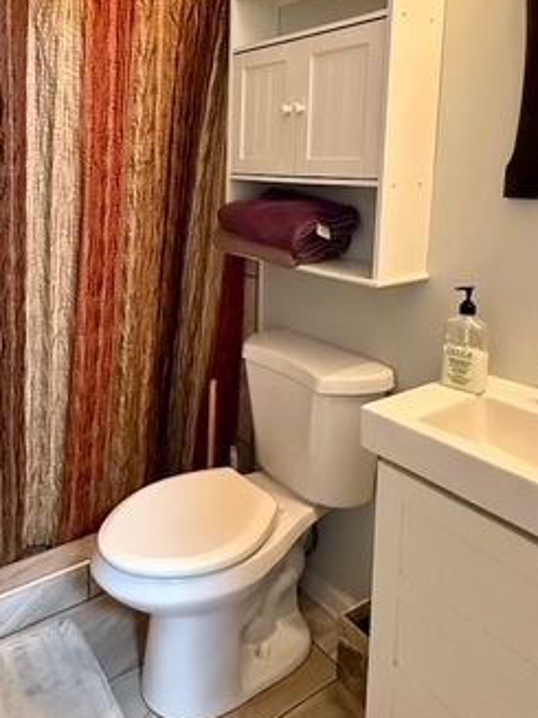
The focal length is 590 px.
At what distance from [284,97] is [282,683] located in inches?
60.7

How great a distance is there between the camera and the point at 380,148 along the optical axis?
1296mm

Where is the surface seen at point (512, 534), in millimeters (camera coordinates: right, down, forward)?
(357, 246, 1058)

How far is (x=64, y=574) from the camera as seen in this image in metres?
1.83

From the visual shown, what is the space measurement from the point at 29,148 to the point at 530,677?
4.87ft

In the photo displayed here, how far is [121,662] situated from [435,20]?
6.00 ft

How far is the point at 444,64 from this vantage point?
1.32 m

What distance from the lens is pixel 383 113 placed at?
128 centimetres

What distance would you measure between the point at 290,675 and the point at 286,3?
187 cm

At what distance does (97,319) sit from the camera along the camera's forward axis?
1721 mm

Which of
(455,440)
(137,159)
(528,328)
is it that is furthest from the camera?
(137,159)

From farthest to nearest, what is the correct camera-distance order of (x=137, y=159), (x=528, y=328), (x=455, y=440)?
(x=137, y=159), (x=528, y=328), (x=455, y=440)

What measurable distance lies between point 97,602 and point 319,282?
1.17 metres

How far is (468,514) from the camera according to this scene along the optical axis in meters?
1.11

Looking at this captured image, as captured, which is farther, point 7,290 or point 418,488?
point 7,290

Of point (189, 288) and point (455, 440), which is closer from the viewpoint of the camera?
point (455, 440)

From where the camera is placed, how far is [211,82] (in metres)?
1.70

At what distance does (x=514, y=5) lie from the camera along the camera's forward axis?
1.19 m

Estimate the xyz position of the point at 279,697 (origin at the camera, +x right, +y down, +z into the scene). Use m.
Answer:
(0.00, 0.82, 1.73)

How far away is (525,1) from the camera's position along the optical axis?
1162 mm

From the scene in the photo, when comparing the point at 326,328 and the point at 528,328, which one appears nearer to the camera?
the point at 528,328

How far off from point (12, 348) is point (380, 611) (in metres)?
1.07

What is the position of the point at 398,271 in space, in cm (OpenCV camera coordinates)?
(29, -22, 143)
